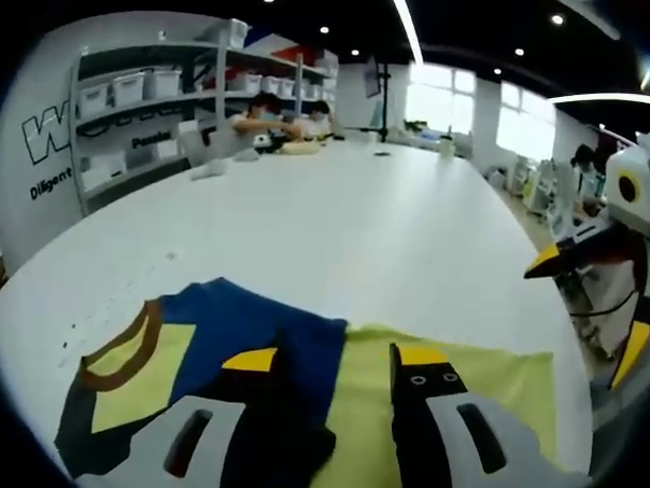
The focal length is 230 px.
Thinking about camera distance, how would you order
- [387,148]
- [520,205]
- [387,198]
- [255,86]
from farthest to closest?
1. [520,205]
2. [255,86]
3. [387,148]
4. [387,198]

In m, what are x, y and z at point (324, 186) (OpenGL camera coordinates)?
(-0.002, 0.143, -0.564)

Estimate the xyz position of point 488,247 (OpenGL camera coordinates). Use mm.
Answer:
(290, -7, -333)

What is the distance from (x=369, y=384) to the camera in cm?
15.3

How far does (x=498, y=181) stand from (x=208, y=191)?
5797 mm

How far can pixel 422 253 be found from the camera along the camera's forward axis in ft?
1.03

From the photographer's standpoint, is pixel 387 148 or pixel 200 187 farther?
pixel 387 148

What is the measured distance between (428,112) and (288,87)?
3.57m

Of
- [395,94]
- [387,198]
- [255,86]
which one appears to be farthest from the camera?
[395,94]

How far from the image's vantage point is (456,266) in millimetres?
287

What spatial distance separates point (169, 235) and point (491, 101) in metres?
6.35

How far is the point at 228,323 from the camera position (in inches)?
7.65

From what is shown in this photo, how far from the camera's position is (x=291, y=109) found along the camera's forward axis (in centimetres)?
313.0

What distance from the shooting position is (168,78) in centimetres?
121.2

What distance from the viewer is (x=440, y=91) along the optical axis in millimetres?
4074

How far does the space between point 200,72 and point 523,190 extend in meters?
6.26

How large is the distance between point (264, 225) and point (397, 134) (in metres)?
3.09

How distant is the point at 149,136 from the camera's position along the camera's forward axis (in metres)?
1.72

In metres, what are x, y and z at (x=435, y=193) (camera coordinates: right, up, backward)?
(0.303, 0.139, -0.568)

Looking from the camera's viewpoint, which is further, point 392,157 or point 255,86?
point 255,86

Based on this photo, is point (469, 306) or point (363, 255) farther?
point (363, 255)

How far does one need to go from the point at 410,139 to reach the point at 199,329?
328.4cm

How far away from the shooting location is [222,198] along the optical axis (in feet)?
1.62
